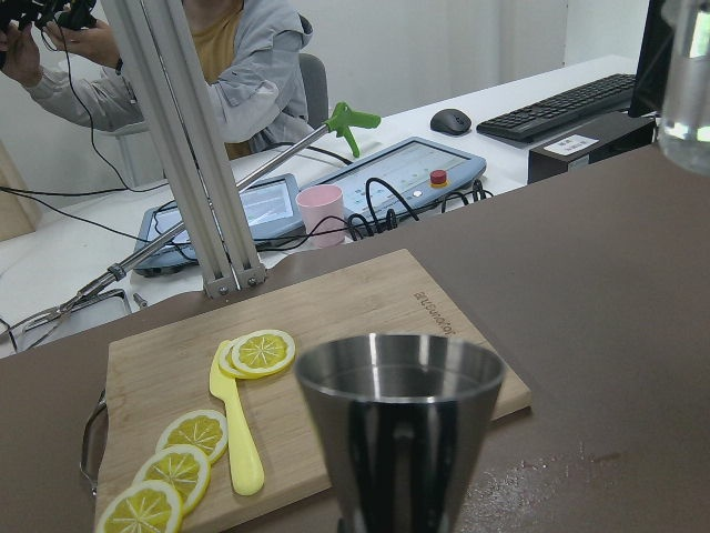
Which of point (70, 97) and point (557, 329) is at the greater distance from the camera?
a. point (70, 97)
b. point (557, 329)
a
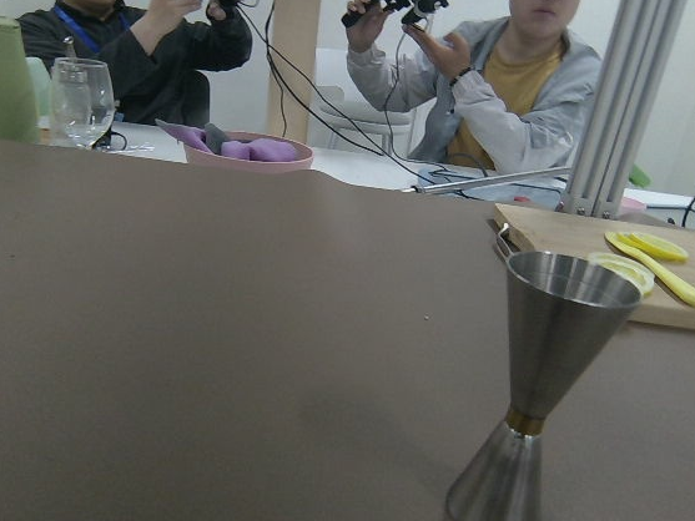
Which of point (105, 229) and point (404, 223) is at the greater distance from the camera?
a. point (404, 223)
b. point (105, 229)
a
